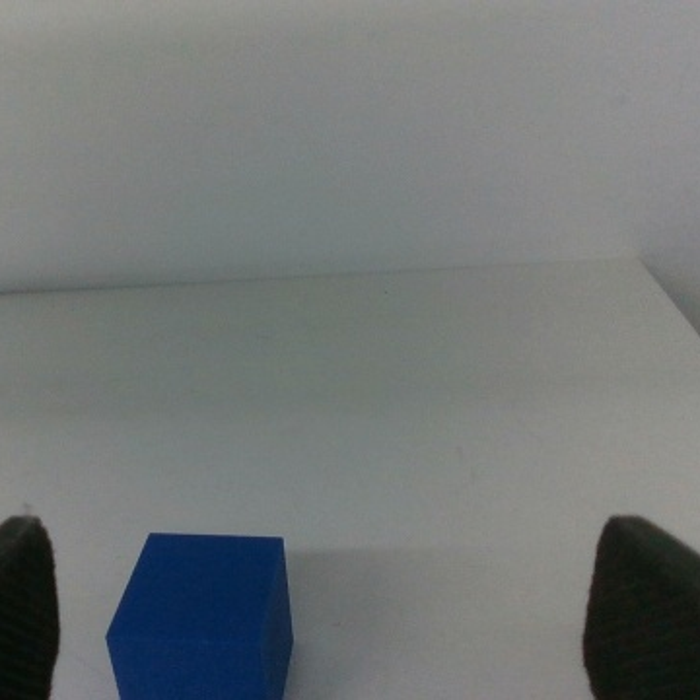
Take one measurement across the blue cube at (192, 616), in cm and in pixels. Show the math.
Actual size ≈ 6.2 cm
Opposite edges: (115, 616), (290, 616)
Size in pixels = 290 - 115 = 175 px
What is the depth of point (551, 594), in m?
0.34
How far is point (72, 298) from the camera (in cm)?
63.4
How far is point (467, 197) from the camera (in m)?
0.60
